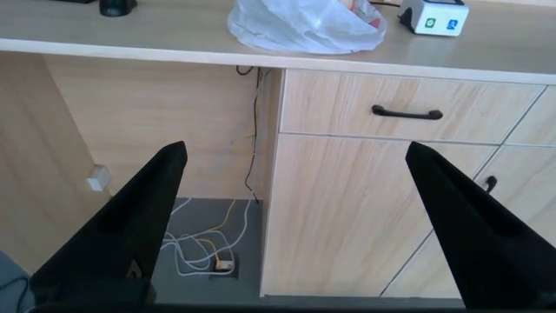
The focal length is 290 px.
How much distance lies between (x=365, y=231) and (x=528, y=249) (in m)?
0.716

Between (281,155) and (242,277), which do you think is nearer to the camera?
(281,155)

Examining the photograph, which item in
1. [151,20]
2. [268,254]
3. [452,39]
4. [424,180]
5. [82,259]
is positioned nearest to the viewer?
[82,259]

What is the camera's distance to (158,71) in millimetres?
909

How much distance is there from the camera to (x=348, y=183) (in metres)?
0.625

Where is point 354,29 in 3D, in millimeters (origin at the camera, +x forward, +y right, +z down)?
(382, 101, -176)

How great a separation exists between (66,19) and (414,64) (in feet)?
1.915

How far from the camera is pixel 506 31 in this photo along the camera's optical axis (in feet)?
2.039

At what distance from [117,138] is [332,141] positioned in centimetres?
89.6

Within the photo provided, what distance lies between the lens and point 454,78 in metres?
0.467

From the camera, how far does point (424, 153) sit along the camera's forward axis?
11.9 centimetres

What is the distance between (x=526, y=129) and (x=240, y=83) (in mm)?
745

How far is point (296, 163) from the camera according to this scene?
57.9 cm

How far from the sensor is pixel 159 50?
0.416 metres

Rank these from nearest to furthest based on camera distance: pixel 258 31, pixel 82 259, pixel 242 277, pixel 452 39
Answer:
pixel 82 259
pixel 258 31
pixel 452 39
pixel 242 277

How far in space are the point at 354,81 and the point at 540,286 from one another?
0.429 m

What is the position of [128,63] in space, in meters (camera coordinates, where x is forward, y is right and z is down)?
(0.892, -0.472, -0.305)

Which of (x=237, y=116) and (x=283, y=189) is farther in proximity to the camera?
(x=237, y=116)

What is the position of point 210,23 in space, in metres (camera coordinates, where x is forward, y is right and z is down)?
(0.516, -0.123, -0.250)

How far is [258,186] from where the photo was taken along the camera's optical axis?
4.113ft

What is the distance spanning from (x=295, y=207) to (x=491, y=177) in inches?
17.19

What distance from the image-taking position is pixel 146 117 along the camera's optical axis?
102.4 centimetres

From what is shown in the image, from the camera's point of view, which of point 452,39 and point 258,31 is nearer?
point 258,31
